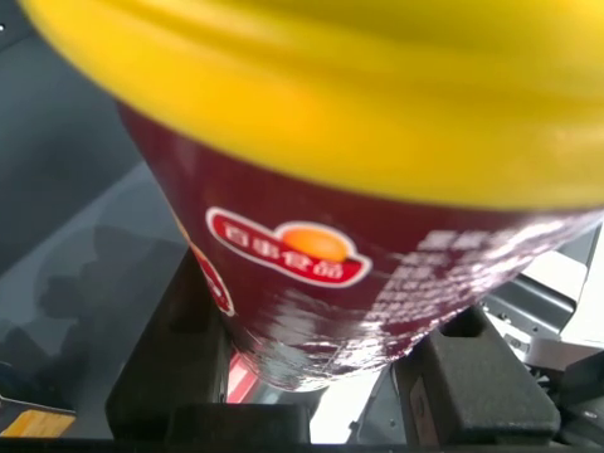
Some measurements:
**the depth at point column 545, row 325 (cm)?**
Roughly 48 centimeters.

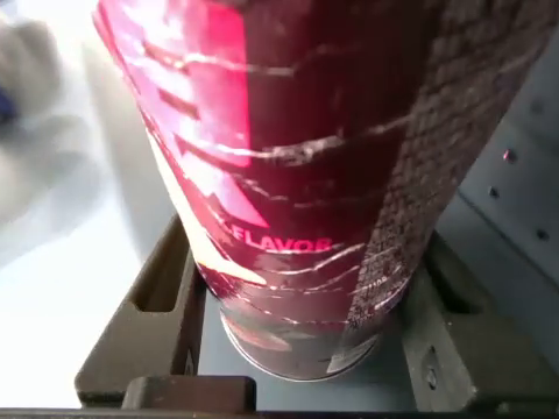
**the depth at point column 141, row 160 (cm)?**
Roughly 24 centimeters.

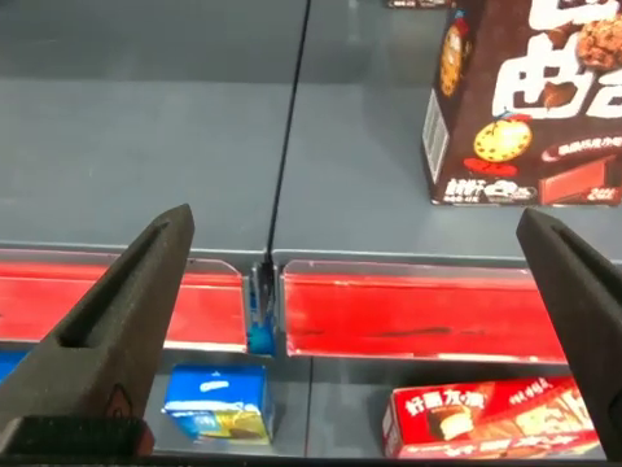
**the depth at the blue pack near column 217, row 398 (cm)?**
Roughly 42 centimeters.

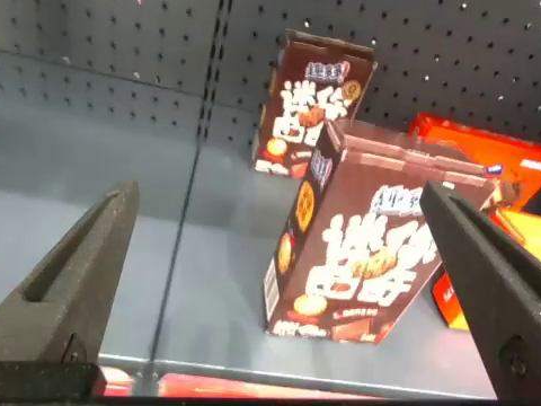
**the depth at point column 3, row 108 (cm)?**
Roughly 38 centimeters.

